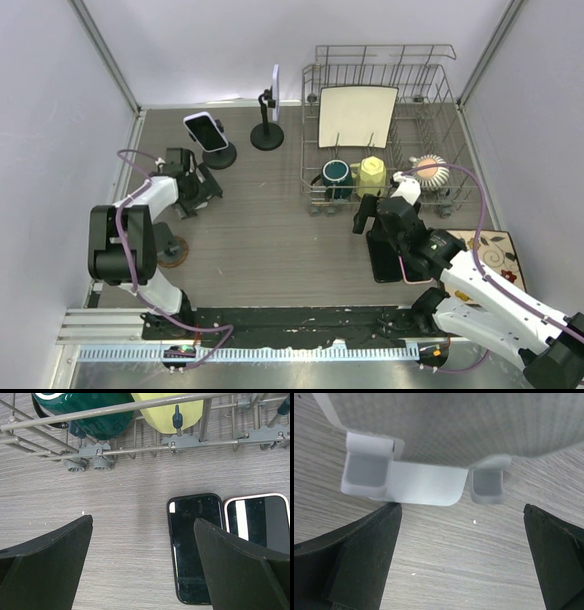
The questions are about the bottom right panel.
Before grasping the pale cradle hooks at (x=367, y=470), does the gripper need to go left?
yes
